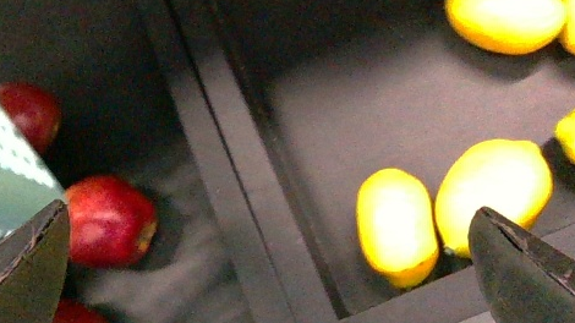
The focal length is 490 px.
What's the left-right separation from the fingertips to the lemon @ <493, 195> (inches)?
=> Right 6.5 in
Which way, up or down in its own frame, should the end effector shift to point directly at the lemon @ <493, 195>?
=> Down
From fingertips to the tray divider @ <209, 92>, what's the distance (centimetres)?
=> Approx. 31.7 cm
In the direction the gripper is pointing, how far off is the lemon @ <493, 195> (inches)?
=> Approx. 6.8 in
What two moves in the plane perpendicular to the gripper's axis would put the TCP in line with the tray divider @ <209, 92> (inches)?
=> Left 1.0 in, down 4.8 in
